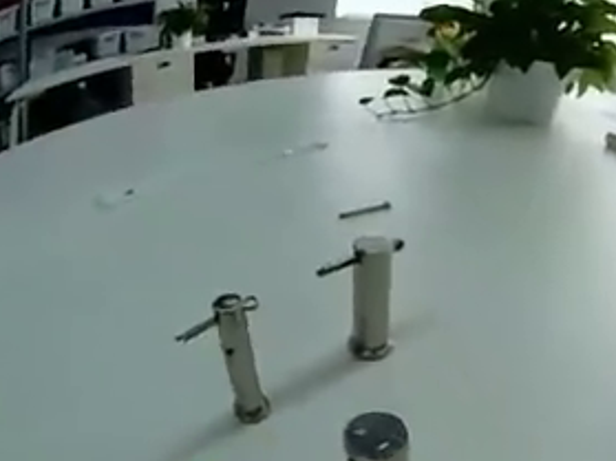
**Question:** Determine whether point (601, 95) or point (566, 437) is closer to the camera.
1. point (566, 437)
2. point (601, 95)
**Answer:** 1. point (566, 437)

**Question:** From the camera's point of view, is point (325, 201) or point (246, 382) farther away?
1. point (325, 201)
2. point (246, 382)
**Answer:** 1. point (325, 201)

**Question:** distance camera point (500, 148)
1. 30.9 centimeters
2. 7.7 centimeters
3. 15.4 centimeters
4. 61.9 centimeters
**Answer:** 4. 61.9 centimeters

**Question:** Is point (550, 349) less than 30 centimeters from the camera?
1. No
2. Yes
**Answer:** 2. Yes

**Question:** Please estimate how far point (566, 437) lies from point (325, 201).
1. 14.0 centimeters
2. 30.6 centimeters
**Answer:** 2. 30.6 centimeters

